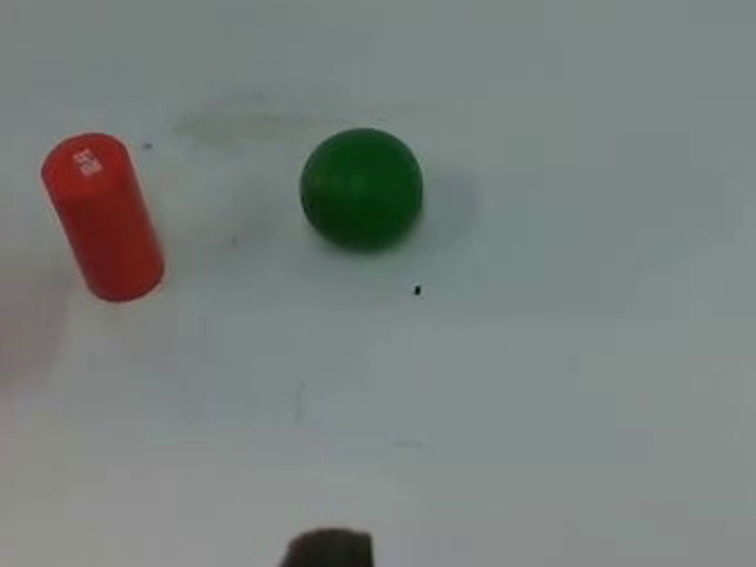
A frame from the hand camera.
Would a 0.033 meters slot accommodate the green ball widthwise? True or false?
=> False.
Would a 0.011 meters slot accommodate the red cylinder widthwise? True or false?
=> False.
